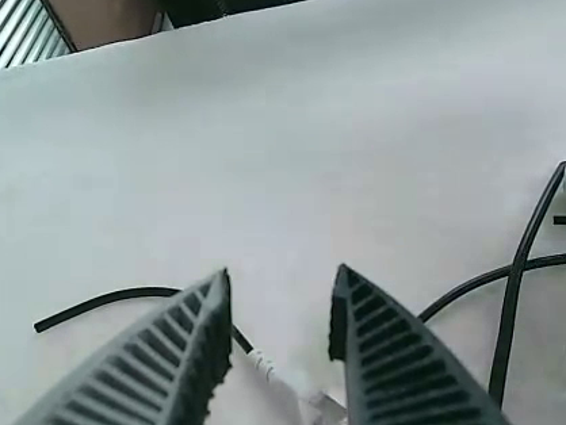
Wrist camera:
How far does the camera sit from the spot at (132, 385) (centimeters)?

About 9.5cm.

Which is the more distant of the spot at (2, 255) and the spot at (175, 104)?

The spot at (175, 104) lies farther out.

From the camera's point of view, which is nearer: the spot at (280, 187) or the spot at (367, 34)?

That's the spot at (280, 187).

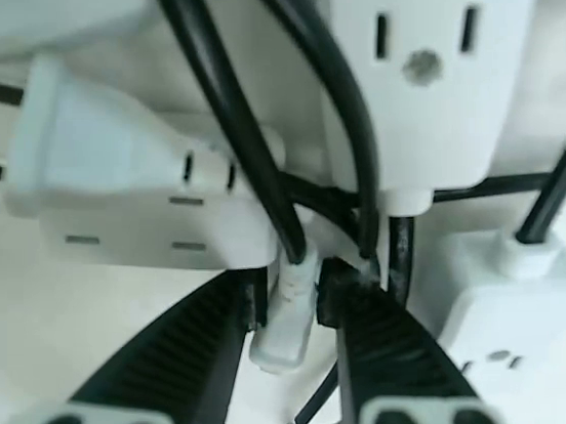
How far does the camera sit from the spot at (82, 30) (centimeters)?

About 6.7cm.

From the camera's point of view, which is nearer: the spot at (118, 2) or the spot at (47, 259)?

That's the spot at (118, 2).

